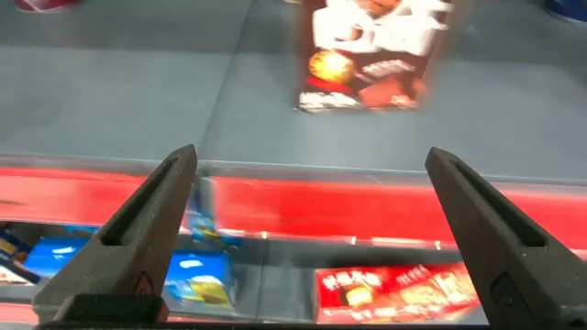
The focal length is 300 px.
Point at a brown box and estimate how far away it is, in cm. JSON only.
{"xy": [373, 40], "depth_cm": 19.5}
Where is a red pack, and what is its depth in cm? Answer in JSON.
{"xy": [398, 293], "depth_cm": 43.8}
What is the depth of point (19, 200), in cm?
20.6
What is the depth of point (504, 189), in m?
0.197
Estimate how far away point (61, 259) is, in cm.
42.9
